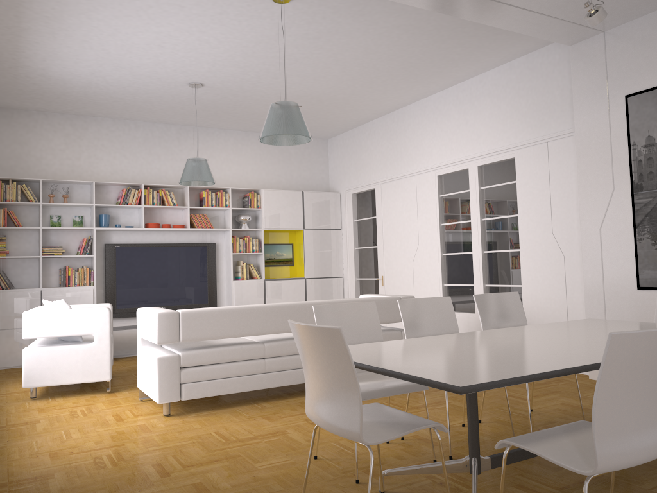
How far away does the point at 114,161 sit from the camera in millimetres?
8501

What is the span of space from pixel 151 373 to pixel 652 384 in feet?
12.5

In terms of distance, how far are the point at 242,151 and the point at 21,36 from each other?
169 inches

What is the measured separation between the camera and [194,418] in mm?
4538

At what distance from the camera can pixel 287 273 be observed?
9686 millimetres

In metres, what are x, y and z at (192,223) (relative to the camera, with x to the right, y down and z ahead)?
(-2.09, -0.17, 8.77)

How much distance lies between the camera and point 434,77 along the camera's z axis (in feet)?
23.3

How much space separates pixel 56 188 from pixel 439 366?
7126mm

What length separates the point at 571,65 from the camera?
5731 millimetres

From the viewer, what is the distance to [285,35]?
5705 mm

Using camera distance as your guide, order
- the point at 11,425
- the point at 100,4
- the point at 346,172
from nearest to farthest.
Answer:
1. the point at 11,425
2. the point at 100,4
3. the point at 346,172

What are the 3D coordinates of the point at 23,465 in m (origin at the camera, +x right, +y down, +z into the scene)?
(-1.89, 1.43, 3.52)

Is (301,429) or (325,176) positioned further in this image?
(325,176)

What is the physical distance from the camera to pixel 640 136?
16.7 feet

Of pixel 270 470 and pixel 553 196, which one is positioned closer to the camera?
pixel 270 470

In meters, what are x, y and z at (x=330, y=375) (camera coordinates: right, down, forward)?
(0.01, 0.59, 2.39)

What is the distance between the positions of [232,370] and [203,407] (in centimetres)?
43

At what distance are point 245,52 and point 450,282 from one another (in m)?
3.91

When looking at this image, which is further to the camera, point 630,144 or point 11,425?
point 630,144

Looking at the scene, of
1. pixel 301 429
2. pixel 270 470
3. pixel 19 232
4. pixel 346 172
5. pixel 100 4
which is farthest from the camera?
pixel 346 172

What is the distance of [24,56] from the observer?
6.02 m

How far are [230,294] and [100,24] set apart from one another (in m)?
4.69

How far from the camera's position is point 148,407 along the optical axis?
16.3 ft
